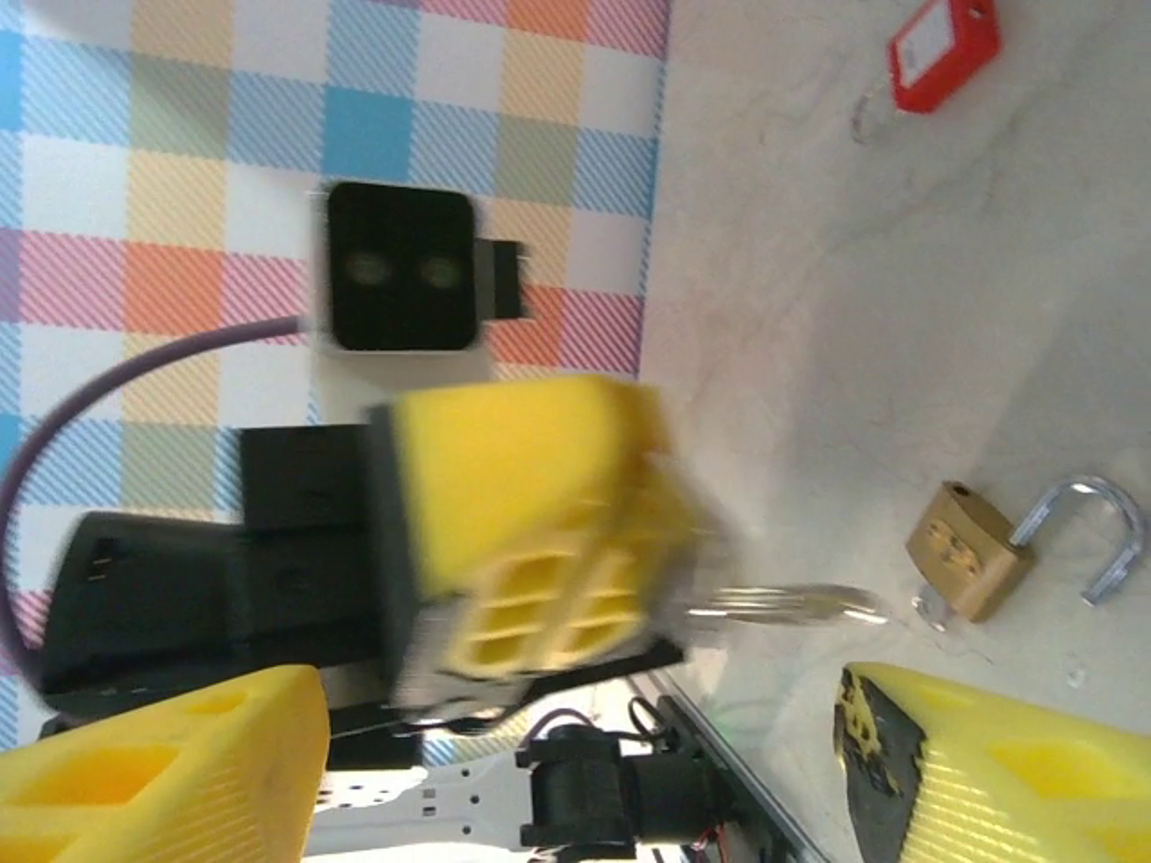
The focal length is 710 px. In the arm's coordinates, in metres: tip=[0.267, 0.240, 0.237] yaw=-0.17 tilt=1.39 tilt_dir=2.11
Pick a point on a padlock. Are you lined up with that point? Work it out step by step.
Padlock: pixel (964, 547)
Spot straight below the gripper: right of the picture
Offset right in the picture ≈ -0.141 m
Offset up in the picture ≈ 0.062 m
Picture right, in the arm's axes = (cos(yaw), sin(yaw)) = (cos(-0.17), sin(-0.17)) = (0.986, -0.169)
Picture up, in the arm's axes = (-sin(yaw), cos(yaw)) = (0.169, 0.986)
Move = offset right × picture right + offset up × picture up = -0.141 × (0.986, -0.169) + 0.062 × (0.169, 0.986) = (-0.129, 0.085) m
Target = tip + move = (0.267, 0.240) + (-0.129, 0.085) = (0.138, 0.325) m
Length of the move = √((-0.129)² + 0.085²) = 0.154 m
Lined up (within 0.02 m)? 0.154 ≥ 0.02, so no
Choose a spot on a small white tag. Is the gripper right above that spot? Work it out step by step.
Small white tag: pixel (928, 40)
Spot straight below the gripper: right of the picture
Offset right in the picture ≈ -0.085 m
Offset up in the picture ≈ 0.288 m
Picture right, in the arm's axes = (cos(yaw), sin(yaw)) = (cos(-0.17), sin(-0.17)) = (0.986, -0.169)
Picture up, in the arm's axes = (-sin(yaw), cos(yaw)) = (0.169, 0.986)
Move = offset right × picture right + offset up × picture up = -0.085 × (0.986, -0.169) + 0.288 × (0.169, 0.986) = (-0.035, 0.298) m
Target = tip + move = (0.267, 0.240) + (-0.035, 0.298) = (0.232, 0.538) m
Length of the move = √((-0.035)² + 0.298²) = 0.300 m
Lined up (within 0.02 m)? 0.300 ≥ 0.02, so no
